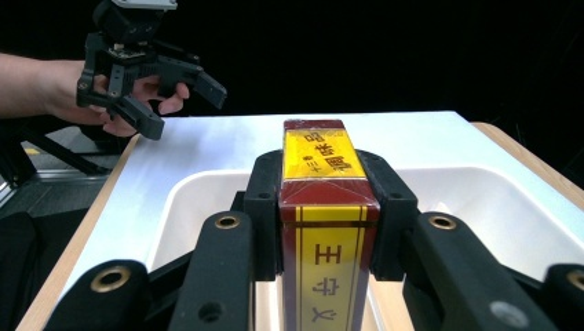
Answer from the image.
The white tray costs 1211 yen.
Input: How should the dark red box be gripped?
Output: Hold it firmly by its sides, without squeezing hard enough to crush it.
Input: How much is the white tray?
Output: The white tray costs 1211 yen.
Input: From where this photo was taken, how far away is pixel (62, 148)? Report lengths in mm. Leave out the unit.
Output: 1250
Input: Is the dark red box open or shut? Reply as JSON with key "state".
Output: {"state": "shut"}
Input: What depth does the camera see the box at (324, 200) at? Report lengths in mm. Leave out the unit.
Output: 75
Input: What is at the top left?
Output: a hand holding a black gripper
Input: How much distance separates the camera from pixel (562, 271)? Report lengths in mm. Leave out the unit.
Output: 58
Input: Estimate the camera's range to pixel (157, 22). Report lengths in mm. Leave out the unit.
Output: 291
